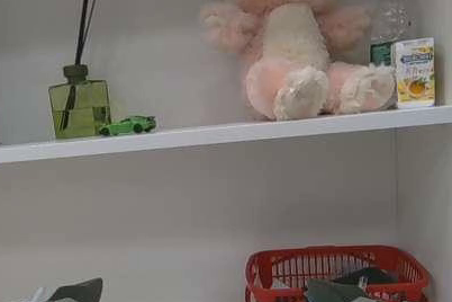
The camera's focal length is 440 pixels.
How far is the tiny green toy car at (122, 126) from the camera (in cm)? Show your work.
Physical size ≈ 3.2 cm
Edge pixels: (100, 129), (156, 122)
Apparent size = √((156 - 100)² + (129 - 122)²) = 56 px
Distance = focal length · physical size / apparent size = 440 · 3.2 / 56 = 25.1 cm
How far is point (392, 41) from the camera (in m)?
0.232
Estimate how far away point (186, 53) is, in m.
0.291
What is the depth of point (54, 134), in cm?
31.6
